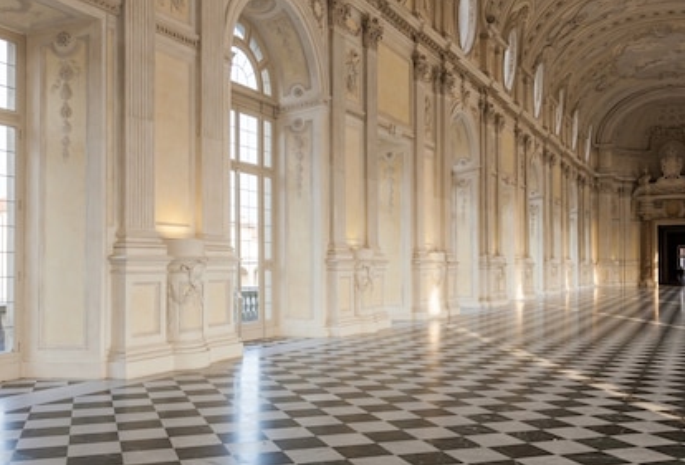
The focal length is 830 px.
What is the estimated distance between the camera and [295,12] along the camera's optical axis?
13121 mm

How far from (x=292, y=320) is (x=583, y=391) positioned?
6630 millimetres

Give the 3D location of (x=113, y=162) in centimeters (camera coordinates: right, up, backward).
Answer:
(-256, 78, -925)

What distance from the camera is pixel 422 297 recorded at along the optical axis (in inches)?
694

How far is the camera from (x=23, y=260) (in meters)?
9.31

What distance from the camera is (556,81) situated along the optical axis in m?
34.9

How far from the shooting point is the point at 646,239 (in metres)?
47.2

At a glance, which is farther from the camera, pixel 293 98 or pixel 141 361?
pixel 293 98

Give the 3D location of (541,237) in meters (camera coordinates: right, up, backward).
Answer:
(7.64, -0.18, -31.90)

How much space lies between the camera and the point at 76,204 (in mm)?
9208

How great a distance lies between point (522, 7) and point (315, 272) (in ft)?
53.3

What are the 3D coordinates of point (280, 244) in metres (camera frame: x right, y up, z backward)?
(-1.05, -0.19, -14.13)

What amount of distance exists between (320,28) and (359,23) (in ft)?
5.89

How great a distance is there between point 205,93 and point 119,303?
3059 mm

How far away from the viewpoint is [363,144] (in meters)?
15.5

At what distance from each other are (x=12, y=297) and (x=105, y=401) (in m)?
2.21

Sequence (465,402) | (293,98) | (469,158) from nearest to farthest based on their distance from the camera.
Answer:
1. (465,402)
2. (293,98)
3. (469,158)

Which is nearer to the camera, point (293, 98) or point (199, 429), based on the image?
point (199, 429)

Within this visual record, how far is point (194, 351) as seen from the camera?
9.97 metres

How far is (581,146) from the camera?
42973mm

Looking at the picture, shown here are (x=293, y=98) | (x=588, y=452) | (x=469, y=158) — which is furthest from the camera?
(x=469, y=158)

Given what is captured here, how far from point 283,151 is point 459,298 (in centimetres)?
844

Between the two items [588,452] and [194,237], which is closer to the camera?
[588,452]
